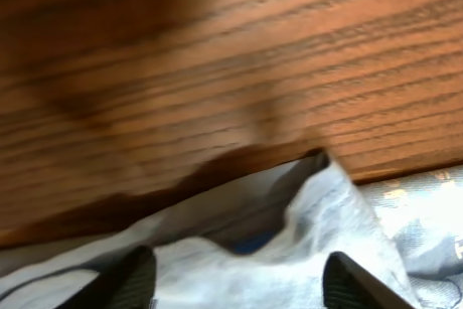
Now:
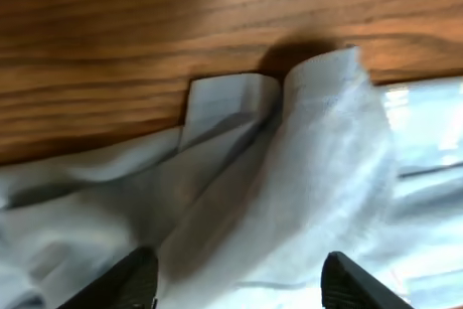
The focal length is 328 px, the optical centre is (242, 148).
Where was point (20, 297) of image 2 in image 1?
out of view
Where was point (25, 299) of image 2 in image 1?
out of view
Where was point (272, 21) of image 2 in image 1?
[376, 165]
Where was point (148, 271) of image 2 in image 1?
on the gripper
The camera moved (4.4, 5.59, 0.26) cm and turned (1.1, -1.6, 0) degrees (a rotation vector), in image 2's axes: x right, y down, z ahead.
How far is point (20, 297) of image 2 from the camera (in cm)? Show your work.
Match in image 1: out of view, so can't triangulate
Depth by eye ≈ 15.8 cm
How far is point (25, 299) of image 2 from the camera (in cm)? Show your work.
Match in image 1: out of view, so can't triangulate
Depth by eye ≈ 15.9 cm
